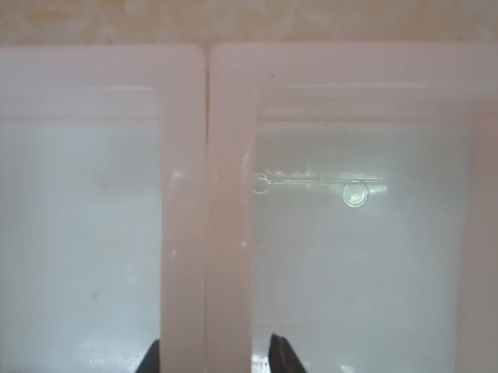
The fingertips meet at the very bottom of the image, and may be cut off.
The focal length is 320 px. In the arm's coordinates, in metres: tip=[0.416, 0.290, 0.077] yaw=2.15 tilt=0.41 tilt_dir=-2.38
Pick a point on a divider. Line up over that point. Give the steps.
Divider: at (206, 197)
Spot straight below the gripper: (213, 357)
Offset right in the image ≈ 0.001 m
Offset up in the image ≈ 0.047 m
Image right, in the arm's axes = (cos(yaw), sin(yaw)) = (cos(2.15), sin(2.15)) = (-0.547, 0.837)
Image up, in the arm's axes = (-sin(yaw), cos(yaw)) = (-0.837, -0.547)
Move = offset right × image right + offset up × image up = 0.001 × (-0.547, 0.837) + 0.047 × (-0.837, -0.547) = (-0.040, -0.025) m
Target = tip + move = (0.416, 0.290) + (-0.040, -0.025) = (0.376, 0.265) m
Distance to move = √((-0.040)² + (-0.025)²) = 0.047 m
Lined up before moving (within 0.02 m)? 0.047 ≥ 0.02, so no
